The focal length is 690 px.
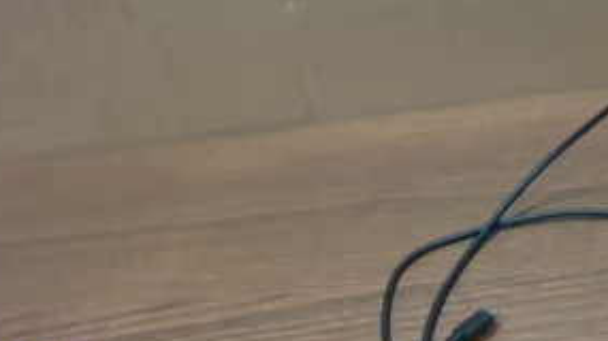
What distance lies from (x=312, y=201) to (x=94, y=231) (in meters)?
0.174

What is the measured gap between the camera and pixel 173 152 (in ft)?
2.205

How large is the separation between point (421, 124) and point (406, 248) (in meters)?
0.184

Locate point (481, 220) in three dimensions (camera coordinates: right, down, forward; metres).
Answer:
(0.118, 0.033, 0.448)

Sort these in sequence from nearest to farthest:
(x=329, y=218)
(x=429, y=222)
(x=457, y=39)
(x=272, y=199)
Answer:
1. (x=429, y=222)
2. (x=329, y=218)
3. (x=272, y=199)
4. (x=457, y=39)

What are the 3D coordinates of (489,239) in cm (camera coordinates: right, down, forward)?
(11.8, 4.4, 42.7)

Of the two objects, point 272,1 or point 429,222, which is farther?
point 272,1

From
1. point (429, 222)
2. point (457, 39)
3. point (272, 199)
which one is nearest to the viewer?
point (429, 222)

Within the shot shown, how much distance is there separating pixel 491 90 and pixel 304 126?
0.583 feet

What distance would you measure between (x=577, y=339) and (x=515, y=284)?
0.055 metres

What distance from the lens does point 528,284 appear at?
1.249 ft

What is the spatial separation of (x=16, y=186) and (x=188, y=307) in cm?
32.4

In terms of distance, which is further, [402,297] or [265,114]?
[265,114]

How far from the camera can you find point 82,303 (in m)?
0.483

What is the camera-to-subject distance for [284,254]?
0.472 m

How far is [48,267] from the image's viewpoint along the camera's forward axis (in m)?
0.539

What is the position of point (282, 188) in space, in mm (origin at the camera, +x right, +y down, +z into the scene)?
(-14, 14, 558)

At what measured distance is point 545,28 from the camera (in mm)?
568

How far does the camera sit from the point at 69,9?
2.196 ft

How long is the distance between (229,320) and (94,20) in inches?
14.36

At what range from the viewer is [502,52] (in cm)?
58.6

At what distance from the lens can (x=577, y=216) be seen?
424 millimetres

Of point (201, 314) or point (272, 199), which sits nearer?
point (201, 314)
